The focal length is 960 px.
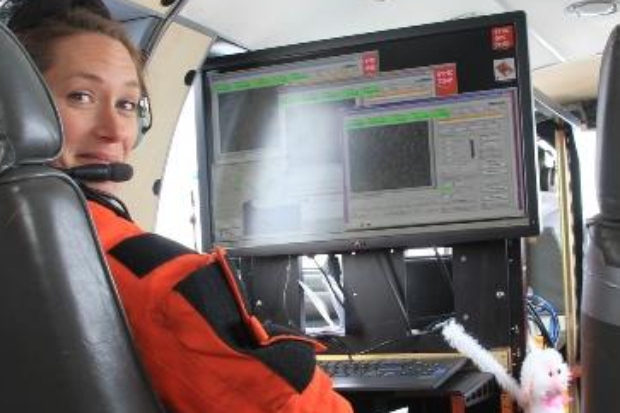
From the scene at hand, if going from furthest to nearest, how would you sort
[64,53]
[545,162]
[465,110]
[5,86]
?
[545,162], [465,110], [64,53], [5,86]

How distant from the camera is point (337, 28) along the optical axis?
15.2 ft

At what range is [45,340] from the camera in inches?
51.9

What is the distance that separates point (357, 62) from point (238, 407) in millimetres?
1569

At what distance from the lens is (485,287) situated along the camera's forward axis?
2733mm

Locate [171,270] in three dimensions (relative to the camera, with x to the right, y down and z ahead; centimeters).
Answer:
(-21, 10, 146)

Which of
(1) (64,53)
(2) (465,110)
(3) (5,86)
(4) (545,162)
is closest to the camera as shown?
(3) (5,86)

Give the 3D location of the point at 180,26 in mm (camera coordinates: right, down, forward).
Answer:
(-489, -681, 3762)

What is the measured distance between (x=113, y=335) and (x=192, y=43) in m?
2.64

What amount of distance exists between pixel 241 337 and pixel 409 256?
1541 millimetres

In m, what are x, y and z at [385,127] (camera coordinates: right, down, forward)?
(0.22, -0.23, 2.81)

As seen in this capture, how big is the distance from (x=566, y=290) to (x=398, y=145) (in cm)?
112

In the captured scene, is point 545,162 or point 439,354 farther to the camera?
point 545,162

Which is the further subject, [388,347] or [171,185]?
[171,185]

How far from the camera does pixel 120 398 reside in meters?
1.34

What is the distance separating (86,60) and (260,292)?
1.31 meters

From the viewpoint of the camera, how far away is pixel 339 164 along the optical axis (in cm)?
286

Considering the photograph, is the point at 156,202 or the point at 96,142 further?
the point at 156,202

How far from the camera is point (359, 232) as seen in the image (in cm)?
283

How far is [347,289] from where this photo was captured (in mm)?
2982

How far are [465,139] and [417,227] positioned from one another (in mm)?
285

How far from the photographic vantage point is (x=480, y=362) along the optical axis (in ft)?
8.32

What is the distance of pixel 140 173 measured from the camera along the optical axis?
3.78 meters
